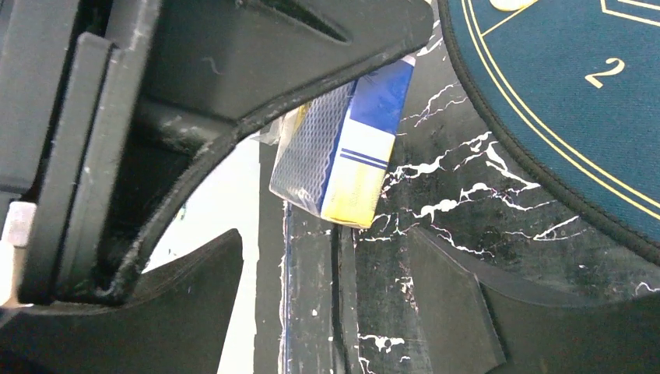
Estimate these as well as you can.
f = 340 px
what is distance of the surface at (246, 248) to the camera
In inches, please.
16.5 inches
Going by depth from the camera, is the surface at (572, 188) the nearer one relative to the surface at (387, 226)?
Yes
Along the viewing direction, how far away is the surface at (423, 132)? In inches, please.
10.6 inches
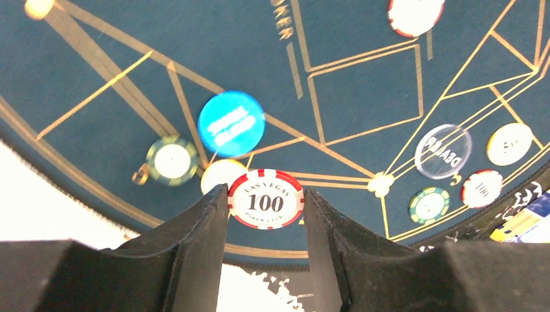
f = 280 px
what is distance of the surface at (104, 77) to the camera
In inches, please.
7.9 inches
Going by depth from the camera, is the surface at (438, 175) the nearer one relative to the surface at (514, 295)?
No
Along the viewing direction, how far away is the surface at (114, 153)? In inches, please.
8.7 inches
